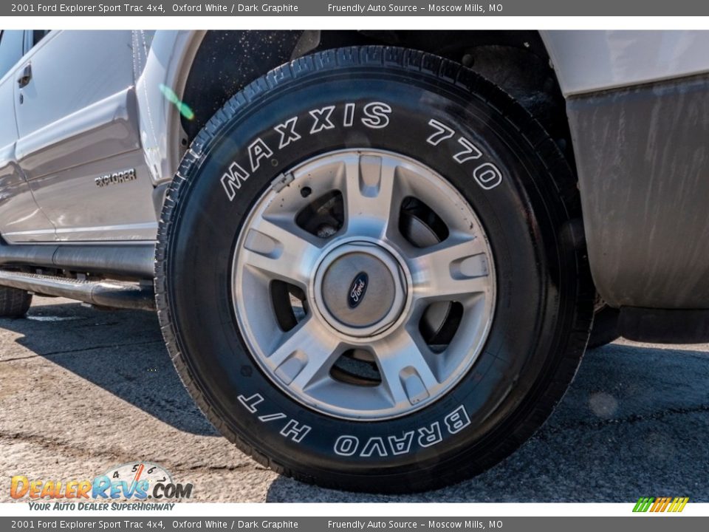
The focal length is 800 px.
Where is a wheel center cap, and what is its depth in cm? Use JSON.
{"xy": [360, 289], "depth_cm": 133.2}
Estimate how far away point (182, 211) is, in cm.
137.5
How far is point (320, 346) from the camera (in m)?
1.374
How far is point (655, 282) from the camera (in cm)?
123.7
